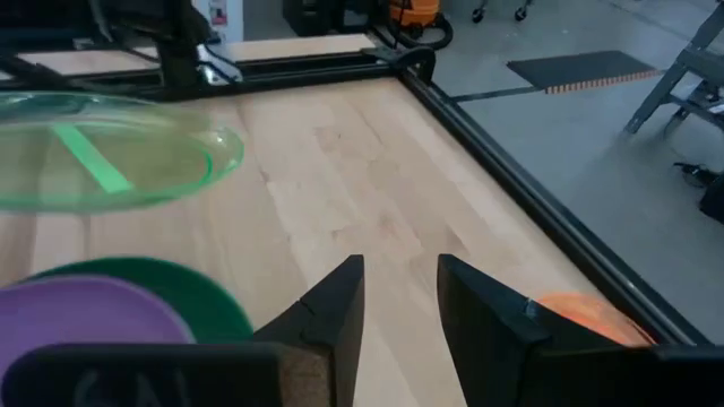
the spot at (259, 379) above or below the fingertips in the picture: below
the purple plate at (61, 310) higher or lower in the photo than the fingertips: lower
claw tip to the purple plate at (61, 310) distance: 25.7 centimetres
